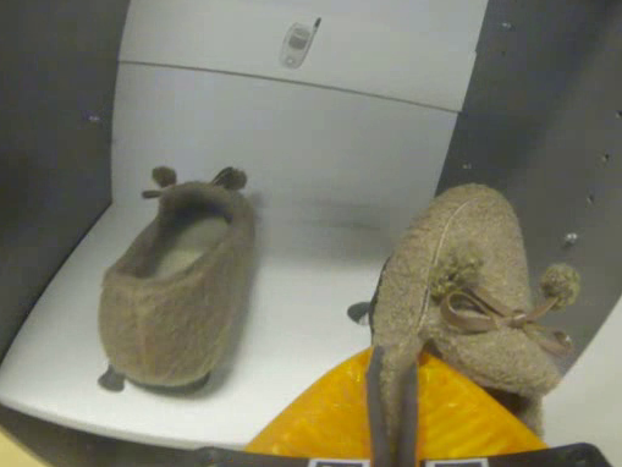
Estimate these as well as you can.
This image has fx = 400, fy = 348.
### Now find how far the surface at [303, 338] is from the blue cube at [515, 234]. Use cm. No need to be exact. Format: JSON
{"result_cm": null}

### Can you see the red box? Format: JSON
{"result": false}

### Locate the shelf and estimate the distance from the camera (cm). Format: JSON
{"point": [309, 294], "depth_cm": 30}

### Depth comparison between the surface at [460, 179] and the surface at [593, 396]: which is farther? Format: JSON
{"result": "surface at [460, 179]"}

